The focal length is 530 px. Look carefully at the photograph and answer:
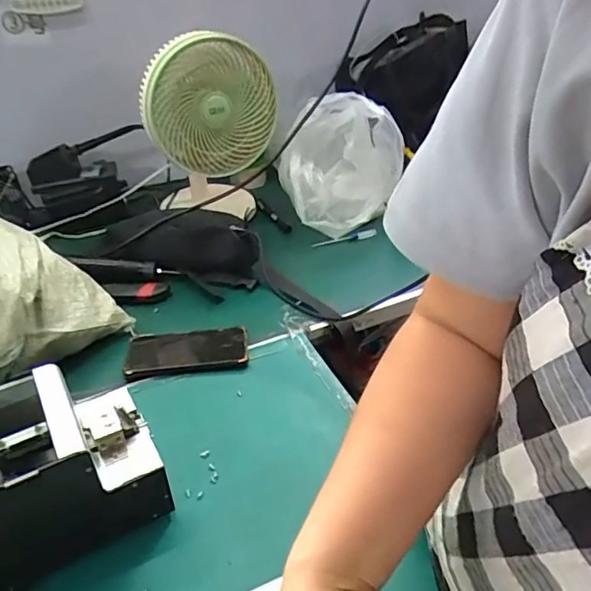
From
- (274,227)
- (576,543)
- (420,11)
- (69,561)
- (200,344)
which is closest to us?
(576,543)

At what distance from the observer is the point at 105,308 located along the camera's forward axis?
0.771 meters

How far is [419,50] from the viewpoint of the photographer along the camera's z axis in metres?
1.138

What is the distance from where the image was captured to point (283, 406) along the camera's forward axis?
669mm

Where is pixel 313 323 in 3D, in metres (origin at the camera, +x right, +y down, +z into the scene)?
(0.027, 0.043, 0.805)

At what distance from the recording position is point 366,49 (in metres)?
1.114

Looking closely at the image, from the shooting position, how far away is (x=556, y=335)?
24.7 cm

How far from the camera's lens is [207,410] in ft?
2.166

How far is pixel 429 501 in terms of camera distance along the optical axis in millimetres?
320

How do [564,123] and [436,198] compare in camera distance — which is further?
[436,198]

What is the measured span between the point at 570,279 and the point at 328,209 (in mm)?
786

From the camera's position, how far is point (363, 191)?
1.029m

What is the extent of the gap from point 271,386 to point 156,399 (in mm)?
147

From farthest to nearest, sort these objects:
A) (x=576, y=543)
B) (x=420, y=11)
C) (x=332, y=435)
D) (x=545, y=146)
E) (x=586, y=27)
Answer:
(x=420, y=11) > (x=332, y=435) > (x=576, y=543) > (x=545, y=146) > (x=586, y=27)

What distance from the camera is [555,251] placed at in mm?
250

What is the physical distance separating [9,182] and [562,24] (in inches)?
40.88

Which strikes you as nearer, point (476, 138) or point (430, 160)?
point (476, 138)

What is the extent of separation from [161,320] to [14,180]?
0.466m

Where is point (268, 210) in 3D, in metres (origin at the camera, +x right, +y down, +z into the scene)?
(-0.058, -0.182, 1.124)

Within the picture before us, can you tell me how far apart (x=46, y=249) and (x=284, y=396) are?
401 millimetres

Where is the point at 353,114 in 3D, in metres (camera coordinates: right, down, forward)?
(0.102, -0.319, 0.930)

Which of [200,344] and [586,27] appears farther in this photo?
[200,344]

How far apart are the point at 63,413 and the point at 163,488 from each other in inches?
4.91
